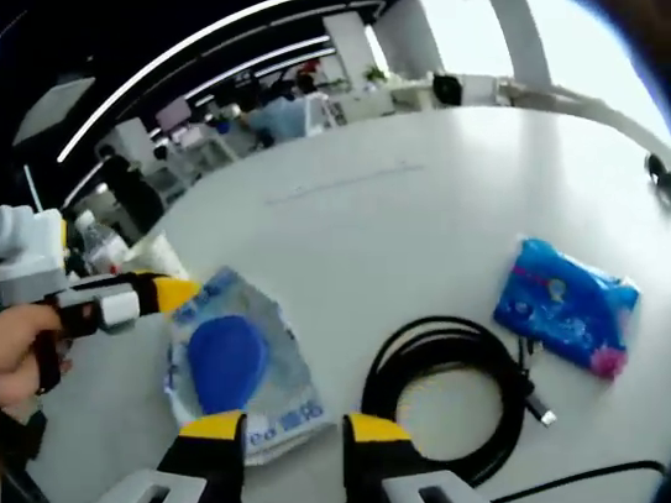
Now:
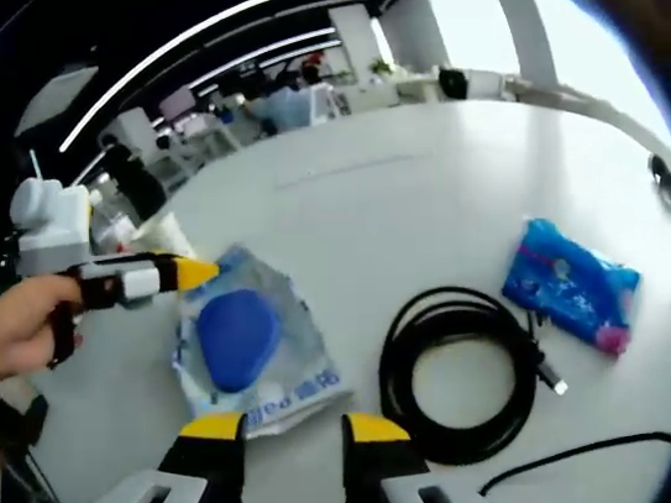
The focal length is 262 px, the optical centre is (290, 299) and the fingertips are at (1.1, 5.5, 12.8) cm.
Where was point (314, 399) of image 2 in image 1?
[298, 430]
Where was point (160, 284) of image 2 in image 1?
[139, 308]
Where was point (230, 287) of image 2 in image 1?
[220, 311]
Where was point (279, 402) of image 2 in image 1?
[264, 433]
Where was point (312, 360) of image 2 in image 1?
[297, 390]
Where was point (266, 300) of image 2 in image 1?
[254, 326]
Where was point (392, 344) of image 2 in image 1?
[376, 375]
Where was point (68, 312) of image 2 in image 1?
[50, 340]
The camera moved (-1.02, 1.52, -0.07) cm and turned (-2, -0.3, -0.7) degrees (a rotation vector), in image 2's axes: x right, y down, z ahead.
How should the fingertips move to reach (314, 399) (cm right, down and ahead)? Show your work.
Match in image 1: (298, 430)
Lens distortion: too large to triangulate
Depth: about 14.6 cm
Right of the camera: about 1.4 cm
Down from the camera: about 5.9 cm
From the fingertips = (right, down, depth) - fingertips = (1.4, 5.9, 14.6) - (1.1, 5.5, 12.8) = (0.3, 0.4, 1.8) cm
Between the fingers? no
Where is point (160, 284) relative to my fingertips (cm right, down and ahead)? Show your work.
Match in image 1: (139, 308)
Lens distortion: too large to triangulate
Depth: about 20.2 cm
Right of the camera: about -11.1 cm
Down from the camera: about -1.3 cm
From the fingertips = (right, down, depth) - fingertips = (-11.1, -1.3, 20.2) - (1.1, 5.5, 12.8) = (-12.2, -6.8, 7.4) cm
Between the fingers? no
